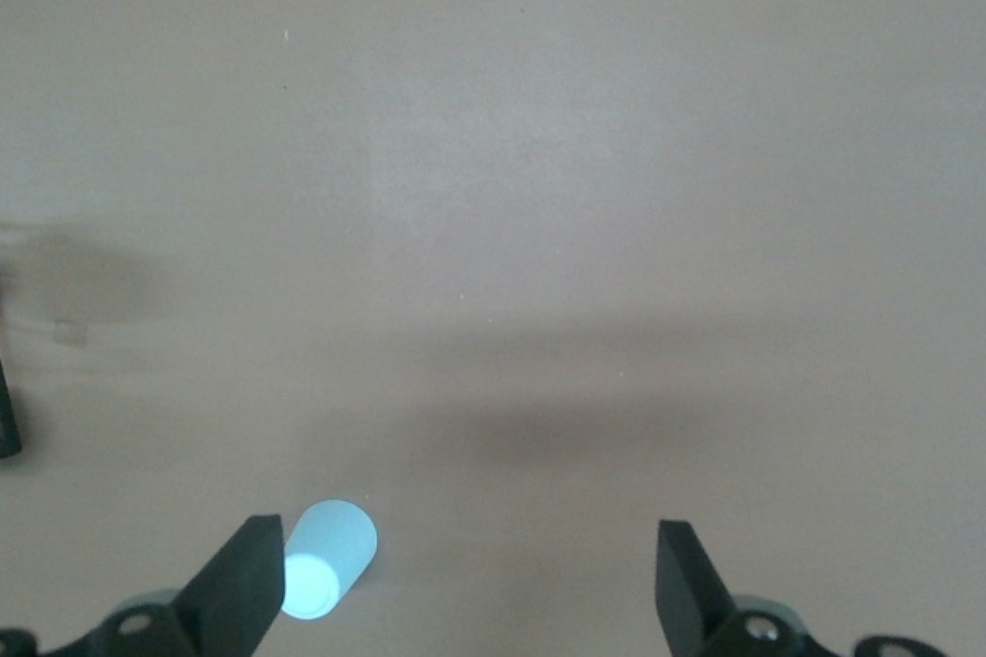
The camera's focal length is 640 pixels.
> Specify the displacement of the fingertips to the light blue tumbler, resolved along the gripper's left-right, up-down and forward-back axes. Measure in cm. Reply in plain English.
13.9 centimetres to the left, 18.1 centimetres down and 33.2 centimetres forward, relative to the hand.
